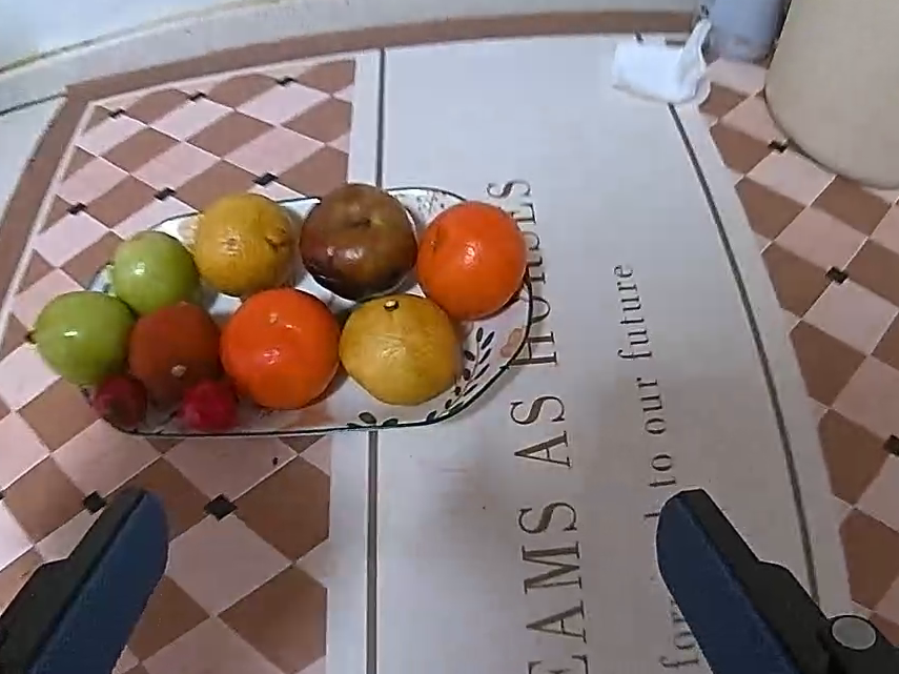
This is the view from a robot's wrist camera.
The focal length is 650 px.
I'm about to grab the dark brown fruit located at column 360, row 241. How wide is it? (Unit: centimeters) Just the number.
6.3
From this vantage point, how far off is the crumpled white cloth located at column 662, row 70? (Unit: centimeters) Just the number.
46.5
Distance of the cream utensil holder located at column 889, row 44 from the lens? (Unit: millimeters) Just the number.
305
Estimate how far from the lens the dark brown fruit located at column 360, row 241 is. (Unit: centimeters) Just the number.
33.9
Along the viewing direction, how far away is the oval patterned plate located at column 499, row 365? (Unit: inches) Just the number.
12.9
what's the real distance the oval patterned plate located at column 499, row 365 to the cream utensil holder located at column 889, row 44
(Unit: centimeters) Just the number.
33.1
